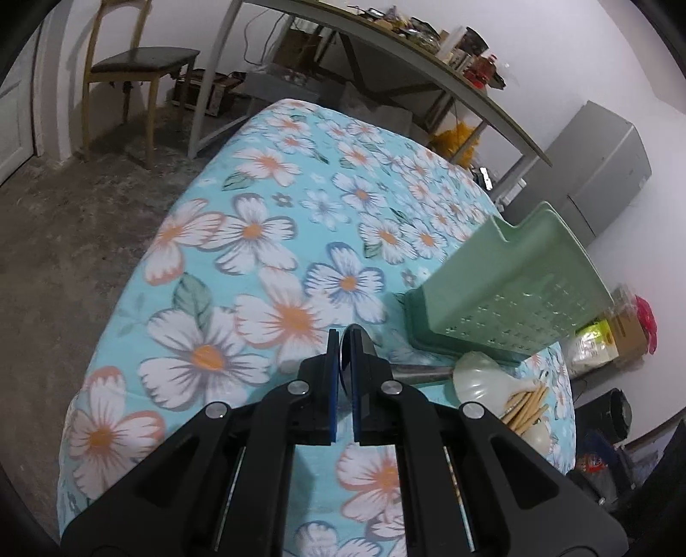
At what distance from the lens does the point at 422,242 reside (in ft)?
0.953

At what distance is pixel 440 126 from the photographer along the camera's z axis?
161.0 cm

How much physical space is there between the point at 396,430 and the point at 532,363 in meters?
0.326

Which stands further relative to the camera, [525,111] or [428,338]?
[525,111]

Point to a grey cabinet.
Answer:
(600, 171)

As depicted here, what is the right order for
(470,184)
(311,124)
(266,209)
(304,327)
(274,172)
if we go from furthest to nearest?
(470,184), (311,124), (274,172), (266,209), (304,327)

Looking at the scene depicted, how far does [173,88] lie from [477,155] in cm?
225.9

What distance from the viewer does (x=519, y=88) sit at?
53.20 inches

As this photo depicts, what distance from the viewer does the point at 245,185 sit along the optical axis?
0.202 metres

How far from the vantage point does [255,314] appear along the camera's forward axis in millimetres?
148

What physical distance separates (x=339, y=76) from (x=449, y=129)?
0.874m

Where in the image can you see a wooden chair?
[133, 68]

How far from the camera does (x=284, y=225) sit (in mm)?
200

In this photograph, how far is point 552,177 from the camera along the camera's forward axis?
152.2cm

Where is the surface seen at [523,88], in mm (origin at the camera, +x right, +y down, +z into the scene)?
(1427, -1474, 1339)

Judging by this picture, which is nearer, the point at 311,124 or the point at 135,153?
the point at 311,124

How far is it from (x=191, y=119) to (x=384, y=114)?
1.021m

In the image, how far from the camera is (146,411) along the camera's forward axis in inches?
3.43

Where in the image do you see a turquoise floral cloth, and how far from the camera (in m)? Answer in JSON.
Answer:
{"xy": [266, 240], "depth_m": 0.182}

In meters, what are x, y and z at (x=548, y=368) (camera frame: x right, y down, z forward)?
(0.302, 0.143, 0.285)
